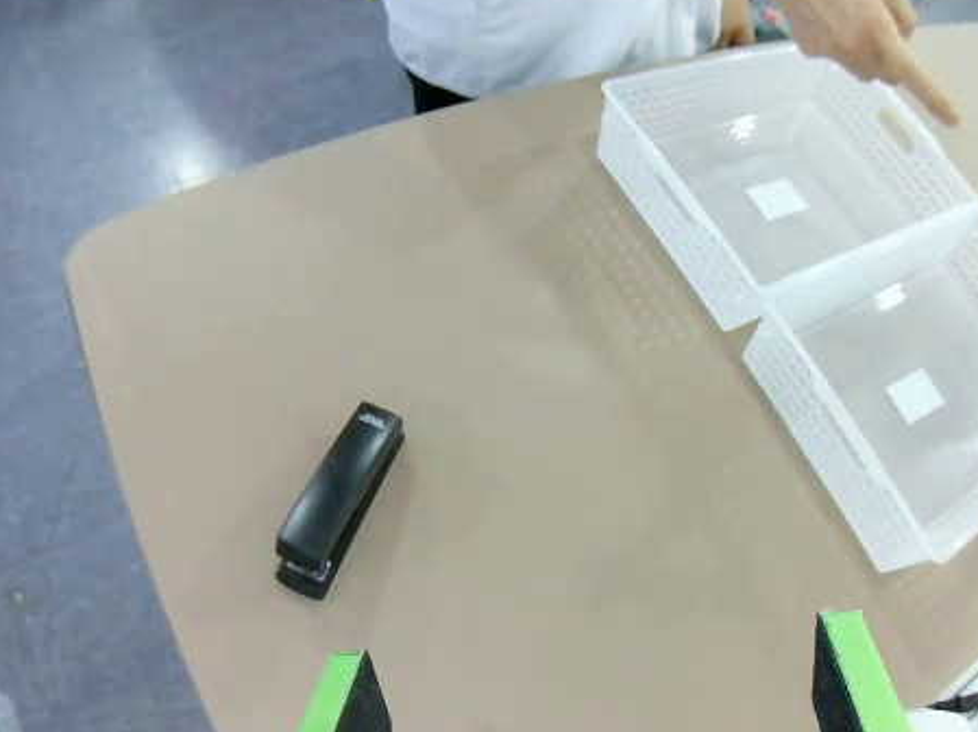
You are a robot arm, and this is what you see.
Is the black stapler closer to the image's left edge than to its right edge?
Yes.

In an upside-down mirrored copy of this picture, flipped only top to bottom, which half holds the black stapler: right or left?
Left.

